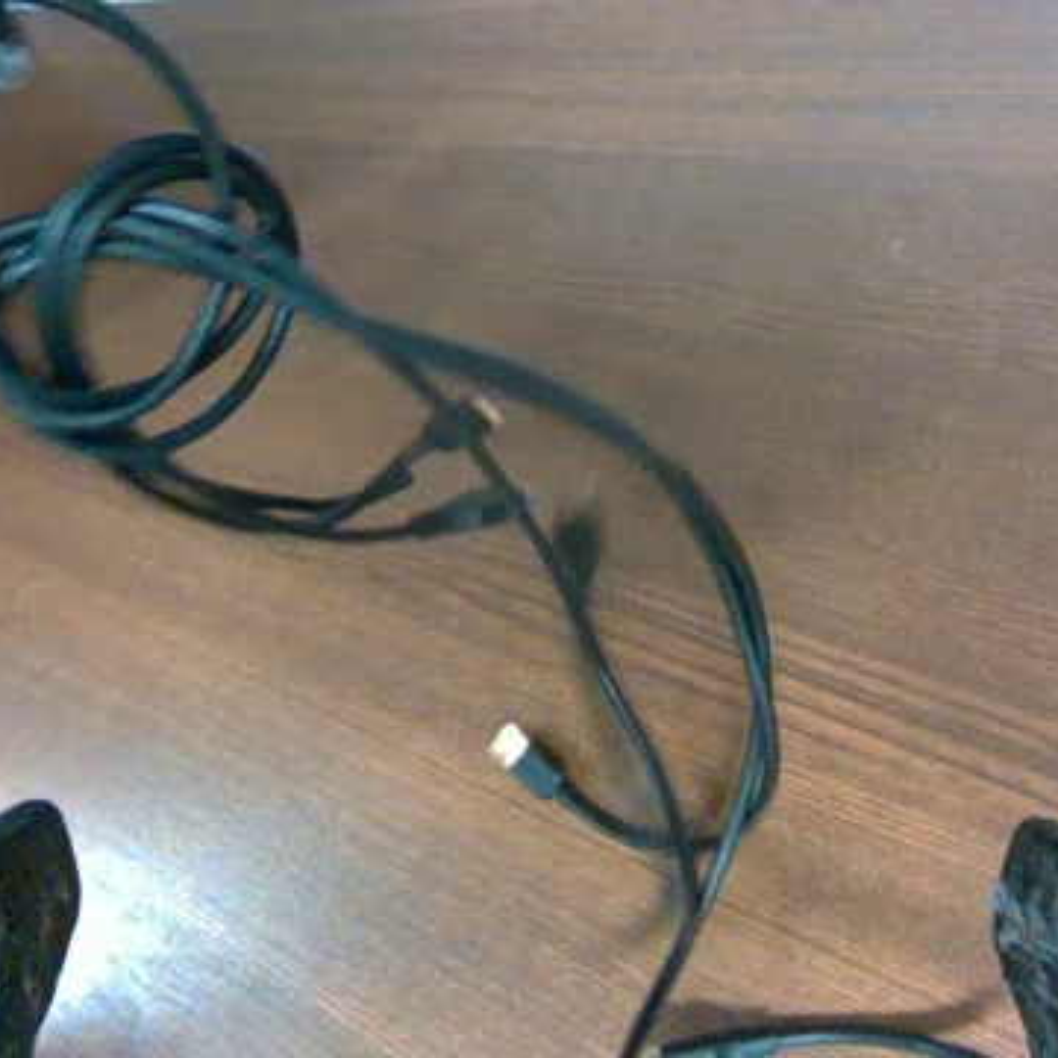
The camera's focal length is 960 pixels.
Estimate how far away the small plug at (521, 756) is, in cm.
40.5
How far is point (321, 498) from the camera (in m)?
0.500
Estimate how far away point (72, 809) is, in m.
0.474
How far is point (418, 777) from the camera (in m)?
0.411
